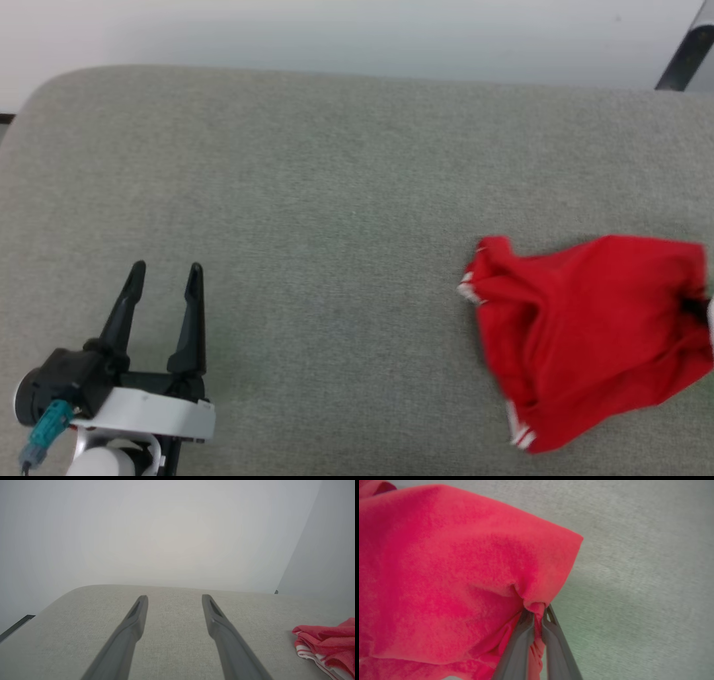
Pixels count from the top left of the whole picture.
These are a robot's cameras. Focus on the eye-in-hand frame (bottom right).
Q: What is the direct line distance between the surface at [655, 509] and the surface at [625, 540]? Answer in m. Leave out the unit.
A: 0.05
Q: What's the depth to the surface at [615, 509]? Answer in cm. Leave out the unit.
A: 13
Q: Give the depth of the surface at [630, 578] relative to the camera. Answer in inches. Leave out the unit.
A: 5
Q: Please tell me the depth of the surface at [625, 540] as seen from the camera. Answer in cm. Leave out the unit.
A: 13
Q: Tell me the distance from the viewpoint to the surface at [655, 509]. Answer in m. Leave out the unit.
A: 0.14
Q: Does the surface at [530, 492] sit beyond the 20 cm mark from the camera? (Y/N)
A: N
